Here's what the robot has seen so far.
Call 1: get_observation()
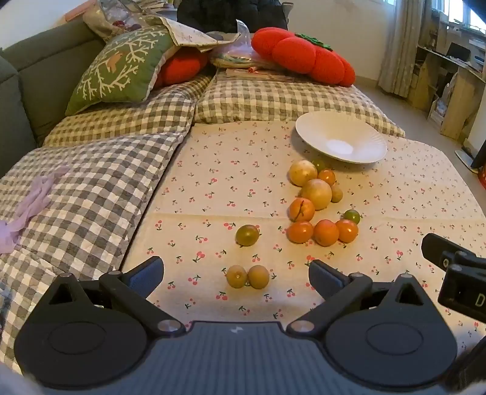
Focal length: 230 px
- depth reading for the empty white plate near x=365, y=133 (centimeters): 45.7
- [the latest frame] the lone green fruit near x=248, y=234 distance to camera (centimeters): 30.5
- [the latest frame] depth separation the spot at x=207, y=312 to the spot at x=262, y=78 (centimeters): 35.6
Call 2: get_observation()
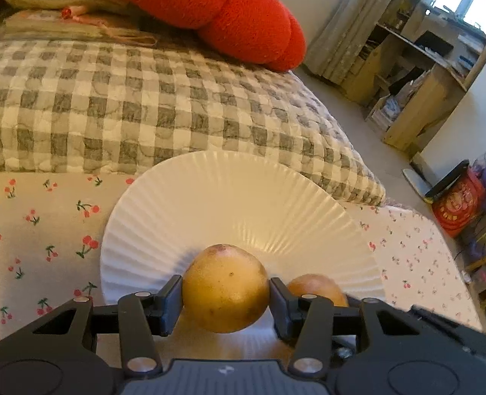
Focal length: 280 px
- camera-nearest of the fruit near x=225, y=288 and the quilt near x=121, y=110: fruit
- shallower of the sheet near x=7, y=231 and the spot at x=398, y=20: sheet near x=7, y=231
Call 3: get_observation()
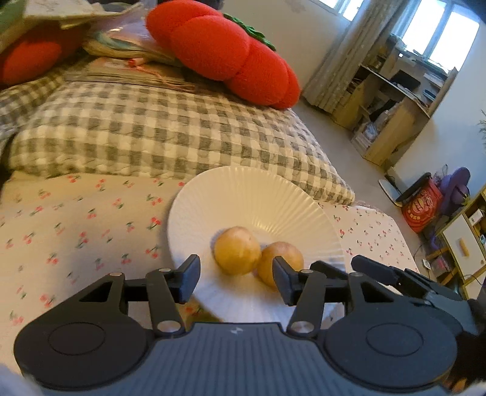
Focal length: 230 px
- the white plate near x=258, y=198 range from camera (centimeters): 29.2
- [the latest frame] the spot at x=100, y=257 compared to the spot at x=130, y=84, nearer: spot at x=100, y=257
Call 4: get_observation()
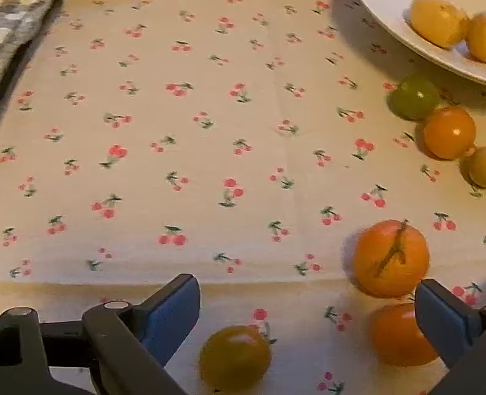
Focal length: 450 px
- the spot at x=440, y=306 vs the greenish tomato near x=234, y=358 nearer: spot at x=440, y=306
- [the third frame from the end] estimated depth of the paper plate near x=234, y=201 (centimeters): 22.5
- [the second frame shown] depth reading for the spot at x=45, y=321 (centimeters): 6.7
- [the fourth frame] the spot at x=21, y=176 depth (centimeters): 25.2
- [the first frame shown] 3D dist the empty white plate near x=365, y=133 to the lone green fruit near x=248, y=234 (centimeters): 39.0
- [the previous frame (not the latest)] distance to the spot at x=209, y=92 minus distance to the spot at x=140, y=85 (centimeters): 6.1
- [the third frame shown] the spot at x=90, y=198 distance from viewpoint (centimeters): 23.0
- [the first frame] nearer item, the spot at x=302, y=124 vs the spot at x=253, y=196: spot at x=253, y=196
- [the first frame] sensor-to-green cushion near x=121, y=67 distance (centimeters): 46.0
